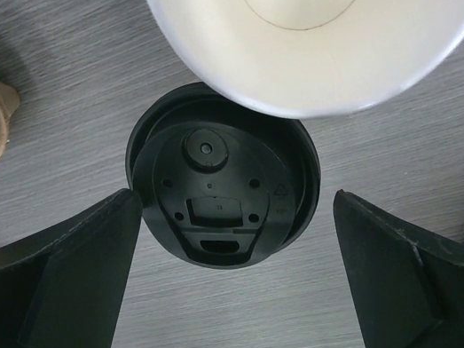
Looking at this photo, what's the depth of the black lid? Give it in cm.
approx. 14.1 centimeters
how far sideways is the black lid from the tool tip
Give it in cm.
left by 0.5 centimeters
